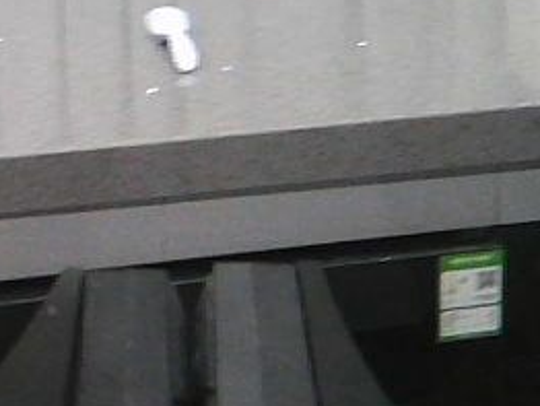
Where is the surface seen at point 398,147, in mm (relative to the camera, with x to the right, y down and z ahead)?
(85, -37, 686)

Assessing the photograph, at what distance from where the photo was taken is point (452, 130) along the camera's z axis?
0.687m

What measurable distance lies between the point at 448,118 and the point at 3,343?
0.328 meters

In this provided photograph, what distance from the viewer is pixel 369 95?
0.727 meters

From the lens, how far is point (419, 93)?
0.722 metres

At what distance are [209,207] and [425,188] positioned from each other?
149 mm

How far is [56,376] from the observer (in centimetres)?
9.4

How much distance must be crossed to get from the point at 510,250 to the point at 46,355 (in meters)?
0.665

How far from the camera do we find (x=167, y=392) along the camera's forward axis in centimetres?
9.3

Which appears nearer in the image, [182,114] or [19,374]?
[19,374]

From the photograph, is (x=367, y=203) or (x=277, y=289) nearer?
(x=277, y=289)

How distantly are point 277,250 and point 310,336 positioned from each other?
61.5cm

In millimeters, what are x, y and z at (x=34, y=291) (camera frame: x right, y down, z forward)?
(-157, 59, 678)

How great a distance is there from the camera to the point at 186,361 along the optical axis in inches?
3.87

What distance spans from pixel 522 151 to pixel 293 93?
0.161 m

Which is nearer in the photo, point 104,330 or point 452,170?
point 104,330

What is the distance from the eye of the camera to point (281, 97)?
73.1 centimetres

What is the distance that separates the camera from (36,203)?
65.5cm

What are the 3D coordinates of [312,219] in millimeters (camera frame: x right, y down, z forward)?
(28, 11, 701)

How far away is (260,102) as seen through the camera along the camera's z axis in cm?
72.2

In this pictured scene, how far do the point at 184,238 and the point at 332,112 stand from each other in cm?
13.2
